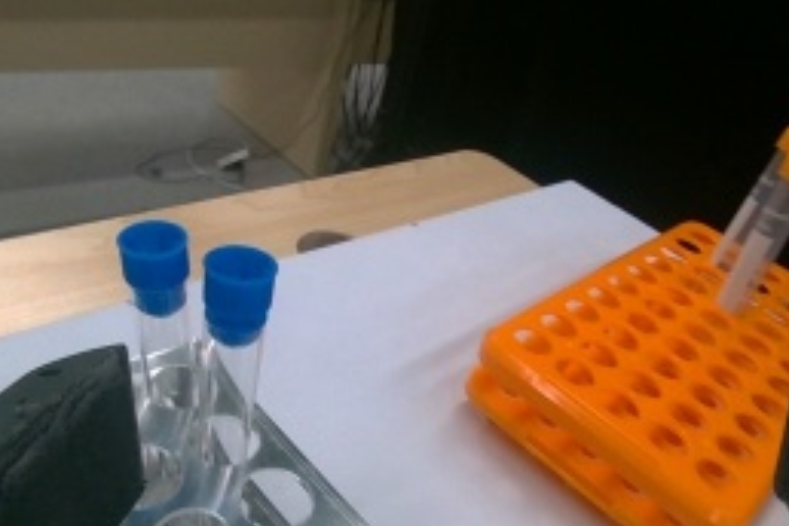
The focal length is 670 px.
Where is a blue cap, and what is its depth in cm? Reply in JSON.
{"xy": [243, 267], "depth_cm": 14.9}
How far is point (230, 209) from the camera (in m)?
0.45
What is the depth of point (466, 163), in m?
0.60
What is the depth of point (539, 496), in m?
0.29
